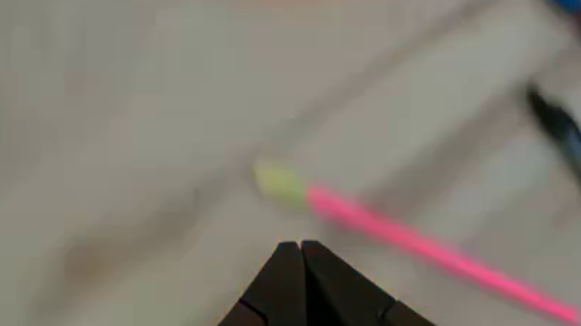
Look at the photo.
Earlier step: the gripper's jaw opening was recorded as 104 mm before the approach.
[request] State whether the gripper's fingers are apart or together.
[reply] The gripper's fingers are together.
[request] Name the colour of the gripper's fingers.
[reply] The gripper's fingers are black.
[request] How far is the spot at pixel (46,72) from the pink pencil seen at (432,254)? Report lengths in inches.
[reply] 7.6
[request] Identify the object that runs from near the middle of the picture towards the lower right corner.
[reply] A thin pink stick with a yellow-green tip.
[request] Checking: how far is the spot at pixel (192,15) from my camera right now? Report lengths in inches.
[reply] 8.2
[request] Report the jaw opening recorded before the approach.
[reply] 104 mm
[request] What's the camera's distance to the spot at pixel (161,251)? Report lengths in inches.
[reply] 7.8
